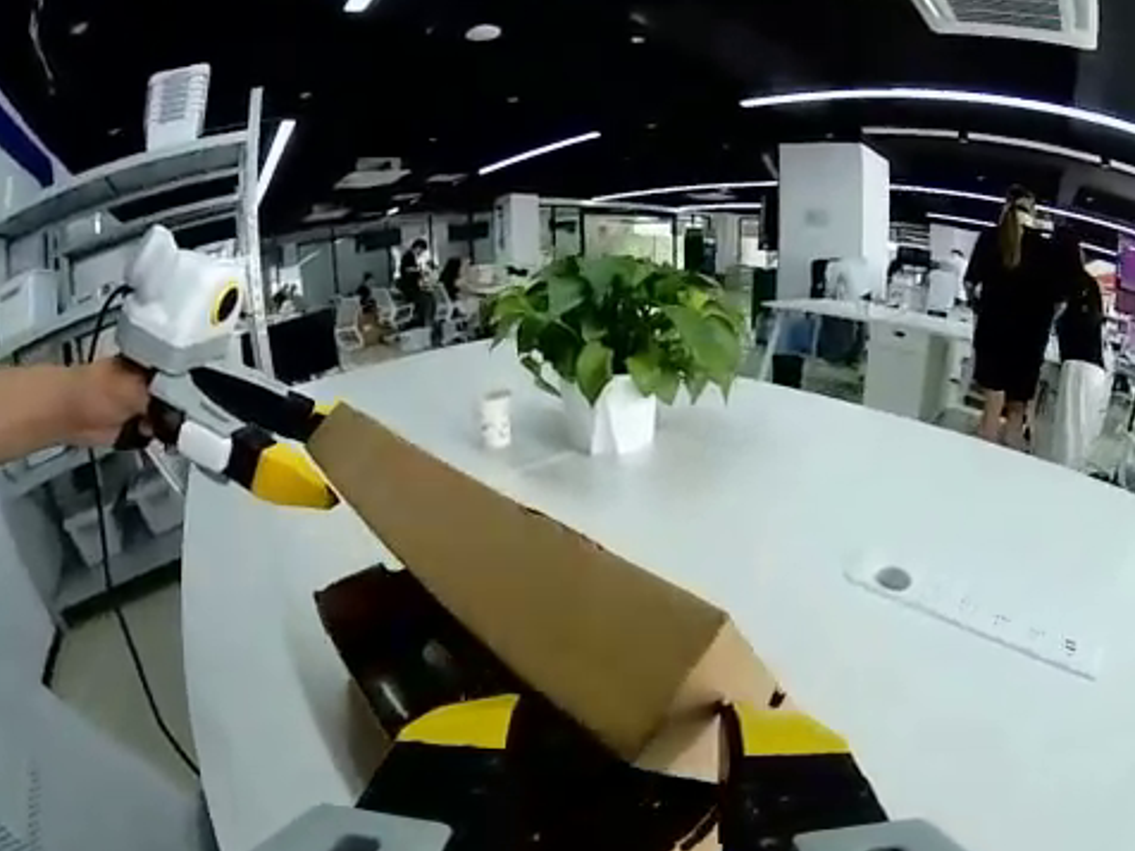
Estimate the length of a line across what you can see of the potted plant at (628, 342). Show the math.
True size ≈ 22.8 cm
Edge pixels: (576, 258), (665, 402)
Size in the image = sqrt((665 - 576)^2 + (402 - 258)^2) = 169 px
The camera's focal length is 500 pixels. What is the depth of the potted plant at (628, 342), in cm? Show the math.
Depth = focal length * true size / size in the image = 500 * 22.8 / 169 = 67.5 cm
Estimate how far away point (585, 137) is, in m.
4.704
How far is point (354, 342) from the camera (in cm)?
474.7
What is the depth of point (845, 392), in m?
3.763
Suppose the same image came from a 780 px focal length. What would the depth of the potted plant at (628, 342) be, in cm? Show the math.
Depth = focal length * true size / size in the image = 780 * 22.8 / 169 = 105.2 cm
